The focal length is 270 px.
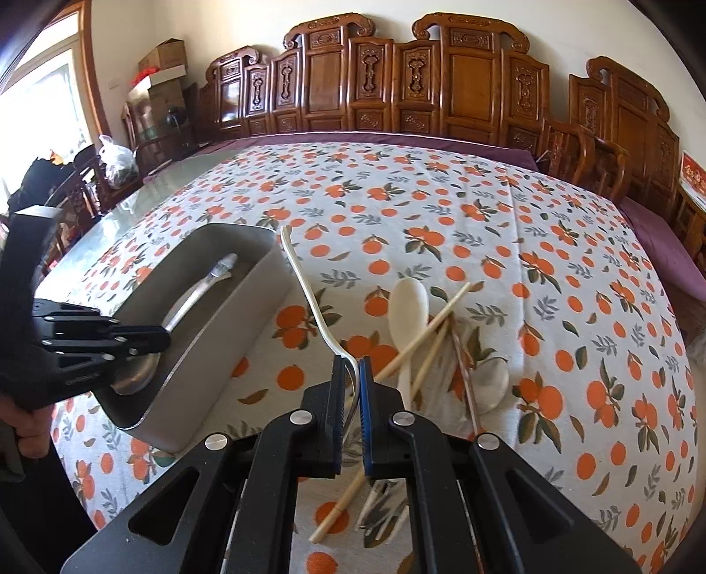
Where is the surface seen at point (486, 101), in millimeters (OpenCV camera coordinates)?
(568, -828, 816)

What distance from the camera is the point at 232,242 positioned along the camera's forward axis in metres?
0.27

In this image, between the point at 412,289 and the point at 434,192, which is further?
the point at 434,192

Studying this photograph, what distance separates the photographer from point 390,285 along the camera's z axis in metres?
0.25

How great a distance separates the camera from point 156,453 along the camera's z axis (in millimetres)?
147

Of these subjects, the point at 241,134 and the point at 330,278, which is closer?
the point at 330,278

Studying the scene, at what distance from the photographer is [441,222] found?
1.036 feet

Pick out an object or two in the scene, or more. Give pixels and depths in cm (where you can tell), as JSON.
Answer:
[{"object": "clear spoon", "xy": [489, 380]}, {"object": "white spoon", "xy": [408, 310], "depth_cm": 21.2}, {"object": "orange-print cloth", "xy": [441, 213], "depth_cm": 33.3}, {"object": "white fork", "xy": [307, 288]}, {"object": "tray", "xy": [212, 353], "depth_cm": 17.0}]

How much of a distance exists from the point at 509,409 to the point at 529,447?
1.31 inches

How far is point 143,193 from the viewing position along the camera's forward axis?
617 millimetres

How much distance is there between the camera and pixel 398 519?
120 mm

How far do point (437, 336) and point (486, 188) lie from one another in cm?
31.5

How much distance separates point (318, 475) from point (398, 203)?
0.35m

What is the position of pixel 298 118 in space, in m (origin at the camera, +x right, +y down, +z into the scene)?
(-0.283, -0.959, 1.211)

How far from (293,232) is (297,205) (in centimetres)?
6.9

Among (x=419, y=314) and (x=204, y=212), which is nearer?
(x=419, y=314)

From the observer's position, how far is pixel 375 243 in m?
0.29

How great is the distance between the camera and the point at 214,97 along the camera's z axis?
1310 millimetres
